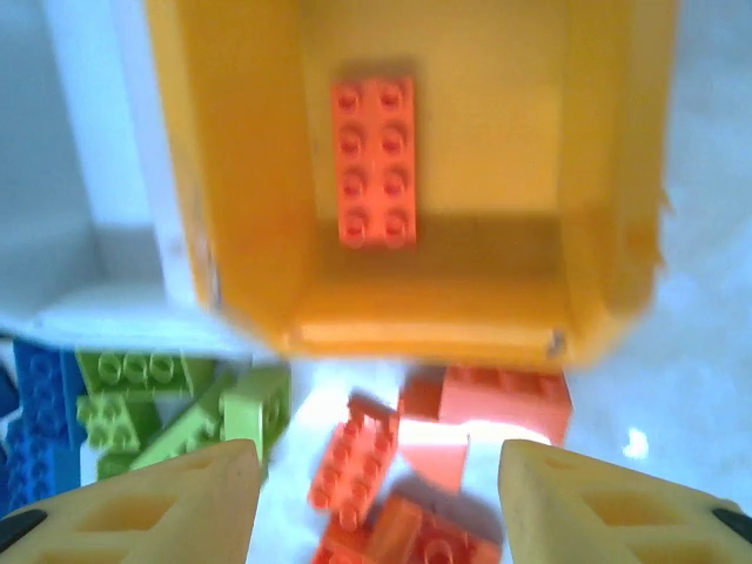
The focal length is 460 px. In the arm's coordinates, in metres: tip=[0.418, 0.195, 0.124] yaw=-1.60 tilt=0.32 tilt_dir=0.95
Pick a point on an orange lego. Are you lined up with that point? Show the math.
Orange lego: at (371, 111)
Spot straight below the gripper: (432, 334)
Gap right in the image ≈ -0.028 m
Gap up in the image ≈ 0.075 m
Image right, in the arm's axes = (cos(yaw), sin(yaw)) = (cos(-1.60), sin(-1.60)) = (-0.029, -1.000)
Image up, in the arm's axes = (-sin(yaw), cos(yaw)) = (1.000, -0.029)
Move = gap right × image right + gap up × image up = -0.028 × (-0.029, -1.000) + 0.075 × (1.000, -0.029) = (0.076, 0.026) m
New position = tip + move = (0.418, 0.195) + (0.076, 0.026) = (0.494, 0.221) m
Length of the move = √(0.076² + 0.026²) = 0.080 m
Lined up (within 0.02 m)? 0.080 ≥ 0.02, so no
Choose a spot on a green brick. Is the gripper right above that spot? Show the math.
Green brick: at (119, 423)
Spot straight below the gripper: (432, 334)
Gap right in the image ≈ -0.167 m
Gap up in the image ≈ -0.076 m
Image right, in the arm's axes = (cos(yaw), sin(yaw)) = (cos(-1.60), sin(-1.60)) = (-0.029, -1.000)
Image up, in the arm's axes = (-sin(yaw), cos(yaw)) = (1.000, -0.029)
Move = gap right × image right + gap up × image up = -0.167 × (-0.029, -1.000) + (-0.076) × (1.000, -0.029) = (-0.071, 0.169) m
New position = tip + move = (0.418, 0.195) + (-0.071, 0.169) = (0.347, 0.364) m
Length of the move = √((-0.071)² + 0.169²) = 0.183 m
Lined up (within 0.02 m)? 0.183 ≥ 0.02, so no
